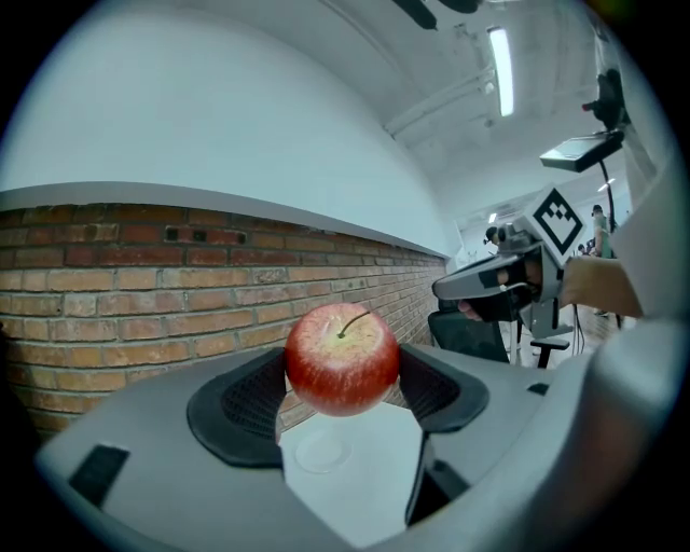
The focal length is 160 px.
How far into the scene is pixel (316, 147), counting from the camera? In cm, please. Reply in plain English. Measured from the camera, pixel (316, 147) is 52.3 centimetres away.
how far away is pixel (301, 232) from the camera in this shot
In cm, please. Reply in plain English. Measured from the camera, pixel (301, 232) is 57.9 centimetres away.
For pixel (345, 242) and pixel (418, 151), which is farther from the camera? Reply in plain English. Of pixel (345, 242) and pixel (418, 151), the camera is farther from pixel (418, 151).
Check whether the distance from the camera to pixel (295, 247) exceeds 100 centimetres. nope
Please tell me the depth of pixel (208, 169) as seen from the camera. In cm, please. Reply in plain English. Along the camera's viewing axis, pixel (208, 169) is 25.1 centimetres out.
How far from pixel (316, 147) is pixel (301, 232)? In cm, please. Reply in plain English. The 3D distance between pixel (301, 232) and pixel (316, 147) comes to 33.7 centimetres.
